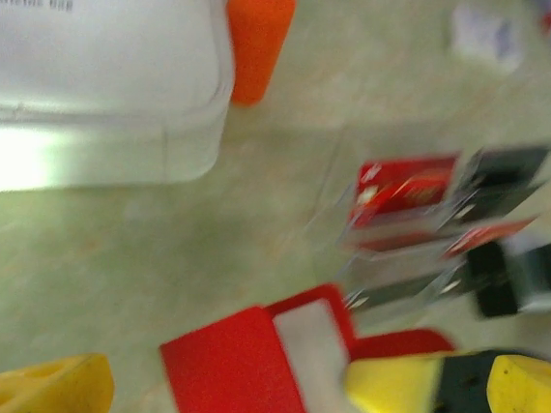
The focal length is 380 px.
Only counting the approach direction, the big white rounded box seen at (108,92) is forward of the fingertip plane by 18.3 cm.
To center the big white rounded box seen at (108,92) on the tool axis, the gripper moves 12.4 cm to the left and 3.3 cm up.
